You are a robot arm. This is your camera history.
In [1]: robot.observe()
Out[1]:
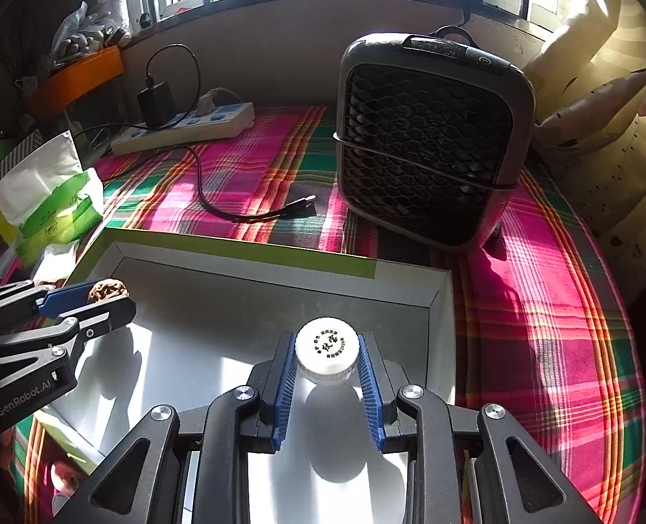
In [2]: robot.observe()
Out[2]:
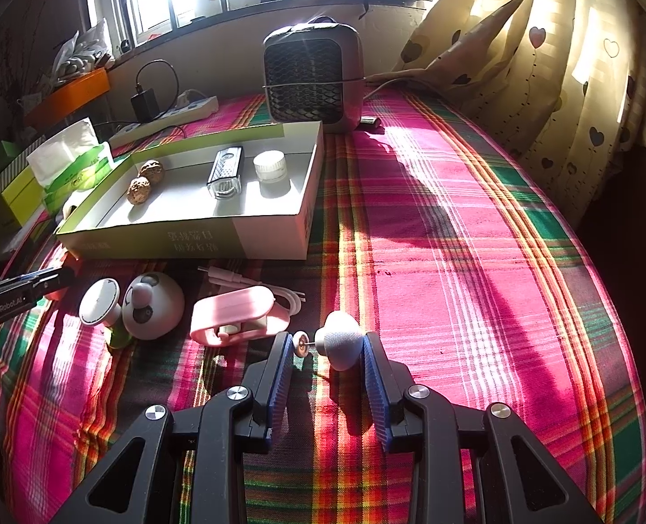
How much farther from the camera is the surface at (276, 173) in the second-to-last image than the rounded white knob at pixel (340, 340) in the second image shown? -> 14.4 cm
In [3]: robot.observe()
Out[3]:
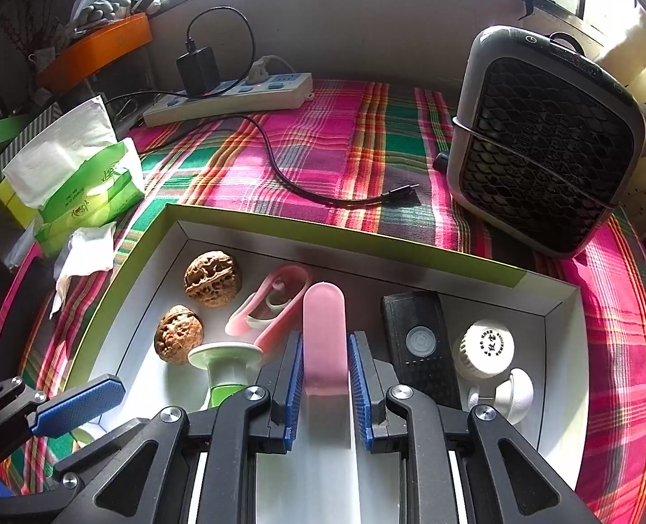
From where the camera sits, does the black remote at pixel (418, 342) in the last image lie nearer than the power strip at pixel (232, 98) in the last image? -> yes
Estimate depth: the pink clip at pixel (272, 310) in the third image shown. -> approximately 12.5 cm
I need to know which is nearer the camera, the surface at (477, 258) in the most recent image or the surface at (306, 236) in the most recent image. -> the surface at (477, 258) in the most recent image
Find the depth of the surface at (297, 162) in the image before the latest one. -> approximately 24.7 cm
